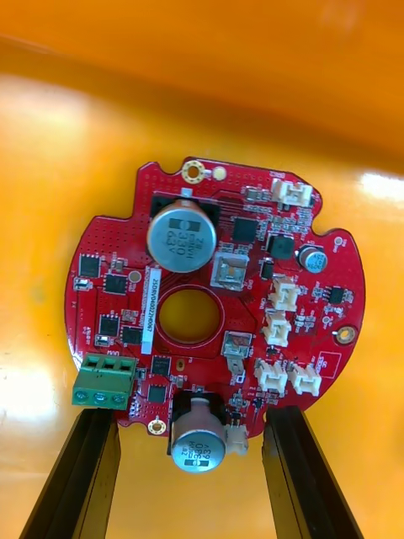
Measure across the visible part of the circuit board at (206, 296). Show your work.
True span: about 8.9 cm
Opposite edges: (66, 295), (364, 298)
Span in the image = sqrt((364 - 66)^2 + (298 - 295)^2) = 298 px
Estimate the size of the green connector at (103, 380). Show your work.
True span: about 1.6 cm
Opposite edges: (76, 378), (132, 384)
Span in the image = sqrt((132 - 76)^2 + (384 - 378)^2) = 56 px
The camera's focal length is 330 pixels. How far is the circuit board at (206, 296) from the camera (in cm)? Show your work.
Depth = focal length * true span / span in the image = 330 * 8.9 / 298 = 9.9 cm
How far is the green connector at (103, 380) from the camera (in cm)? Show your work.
Depth = focal length * true span / span in the image = 330 * 1.6 / 56 = 9.4 cm
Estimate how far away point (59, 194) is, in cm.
8.9
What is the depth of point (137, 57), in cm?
8.2
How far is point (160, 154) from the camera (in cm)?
9.1
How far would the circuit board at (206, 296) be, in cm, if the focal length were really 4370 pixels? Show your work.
Depth = focal length * true span / span in the image = 4370 * 8.9 / 298 = 130.5 cm
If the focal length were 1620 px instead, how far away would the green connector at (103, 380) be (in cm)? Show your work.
Depth = focal length * true span / span in the image = 1620 * 1.6 / 56 = 46.3 cm
